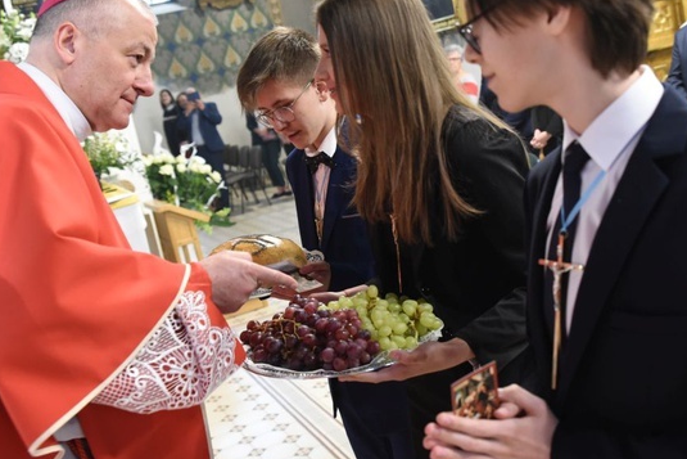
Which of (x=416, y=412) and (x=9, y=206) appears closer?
(x=9, y=206)

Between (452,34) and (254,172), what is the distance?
608 cm

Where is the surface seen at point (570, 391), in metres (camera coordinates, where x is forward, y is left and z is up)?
(1.05, -0.34, -0.24)

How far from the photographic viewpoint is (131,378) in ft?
5.01

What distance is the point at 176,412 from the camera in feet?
5.75

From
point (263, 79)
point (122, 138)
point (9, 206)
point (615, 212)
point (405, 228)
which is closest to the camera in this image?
point (615, 212)

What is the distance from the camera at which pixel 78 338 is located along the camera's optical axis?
1.48m

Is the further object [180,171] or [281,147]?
[281,147]

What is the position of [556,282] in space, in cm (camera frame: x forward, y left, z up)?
(109, -33, -8)

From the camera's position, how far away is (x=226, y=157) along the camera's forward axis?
15.5 meters

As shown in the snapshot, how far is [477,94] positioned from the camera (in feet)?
27.8

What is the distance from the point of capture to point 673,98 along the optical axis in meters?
0.98

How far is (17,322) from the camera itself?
1.44 meters

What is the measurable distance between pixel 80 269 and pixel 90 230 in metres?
0.11

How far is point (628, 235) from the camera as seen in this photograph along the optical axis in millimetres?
936

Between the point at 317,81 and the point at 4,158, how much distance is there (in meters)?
0.88

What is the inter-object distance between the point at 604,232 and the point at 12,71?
147 cm

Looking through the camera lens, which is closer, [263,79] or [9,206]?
[9,206]

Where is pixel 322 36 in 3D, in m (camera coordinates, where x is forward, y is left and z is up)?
(1.78, 0.05, 0.49)

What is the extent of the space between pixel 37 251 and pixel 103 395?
1.09ft

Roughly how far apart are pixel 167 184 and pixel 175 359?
5.84m

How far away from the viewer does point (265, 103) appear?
92.3 inches

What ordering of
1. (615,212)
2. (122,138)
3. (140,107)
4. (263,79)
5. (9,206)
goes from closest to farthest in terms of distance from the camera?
(615,212) < (9,206) < (263,79) < (122,138) < (140,107)
